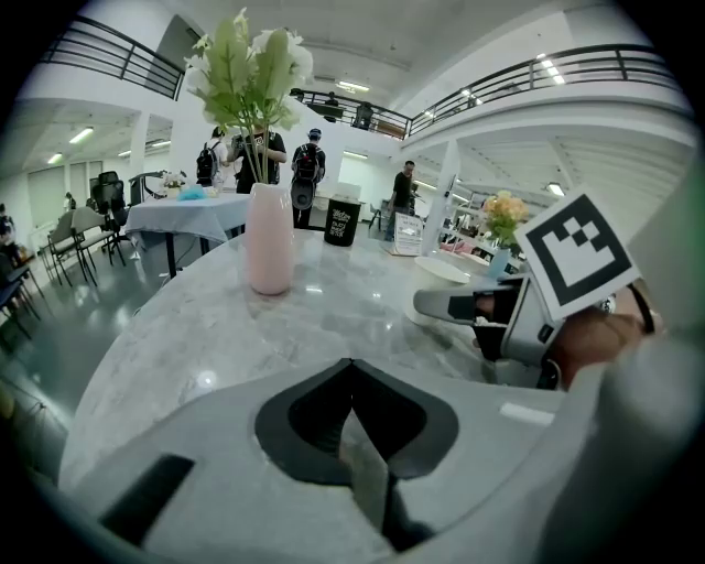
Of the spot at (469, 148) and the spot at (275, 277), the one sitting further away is the spot at (469, 148).
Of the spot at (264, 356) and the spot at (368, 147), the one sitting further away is the spot at (368, 147).
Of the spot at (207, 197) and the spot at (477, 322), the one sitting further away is the spot at (207, 197).
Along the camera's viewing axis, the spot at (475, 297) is 0.119 m out.
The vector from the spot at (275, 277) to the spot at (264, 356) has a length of 0.092 m.
